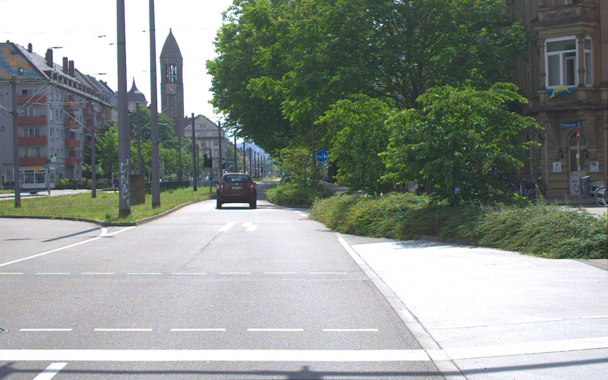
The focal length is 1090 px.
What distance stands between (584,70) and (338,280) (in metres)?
39.1

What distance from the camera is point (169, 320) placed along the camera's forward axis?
1083 centimetres

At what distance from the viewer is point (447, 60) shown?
59001 millimetres

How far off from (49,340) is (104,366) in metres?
1.40

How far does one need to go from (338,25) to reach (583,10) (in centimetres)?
1143

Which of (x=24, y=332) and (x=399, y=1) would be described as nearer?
(x=24, y=332)

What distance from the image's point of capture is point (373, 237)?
80.9 feet

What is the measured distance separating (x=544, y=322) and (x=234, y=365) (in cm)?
339

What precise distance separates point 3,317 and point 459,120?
15.6 meters

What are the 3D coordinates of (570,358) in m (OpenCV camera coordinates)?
(2.07, 1.33, 8.39)

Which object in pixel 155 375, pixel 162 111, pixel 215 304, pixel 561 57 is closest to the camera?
pixel 155 375

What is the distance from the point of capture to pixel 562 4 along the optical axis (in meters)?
51.9

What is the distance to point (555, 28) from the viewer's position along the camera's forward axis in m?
51.0

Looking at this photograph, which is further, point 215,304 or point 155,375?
point 215,304

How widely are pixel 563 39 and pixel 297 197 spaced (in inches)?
574

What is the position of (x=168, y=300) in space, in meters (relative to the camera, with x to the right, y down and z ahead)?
(-1.54, 1.32, 12.56)

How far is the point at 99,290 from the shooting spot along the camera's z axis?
13.6 metres

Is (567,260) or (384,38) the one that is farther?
(384,38)

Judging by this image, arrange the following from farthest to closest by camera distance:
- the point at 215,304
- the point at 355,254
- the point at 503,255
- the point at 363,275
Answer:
the point at 355,254 > the point at 503,255 > the point at 363,275 > the point at 215,304

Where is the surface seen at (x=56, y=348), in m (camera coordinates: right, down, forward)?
(-2.07, 1.36, 9.14)

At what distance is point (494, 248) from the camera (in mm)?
19422

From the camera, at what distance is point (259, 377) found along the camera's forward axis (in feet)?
26.0

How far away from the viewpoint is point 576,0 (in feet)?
170
